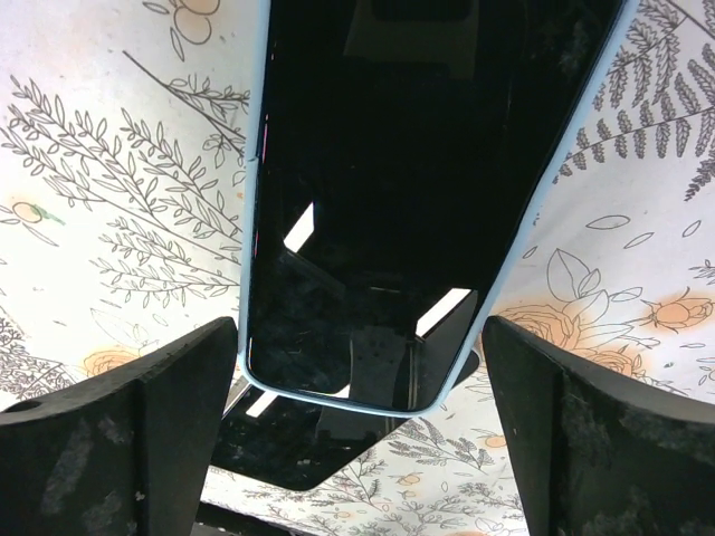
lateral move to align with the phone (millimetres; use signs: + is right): +16
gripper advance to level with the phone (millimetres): 17
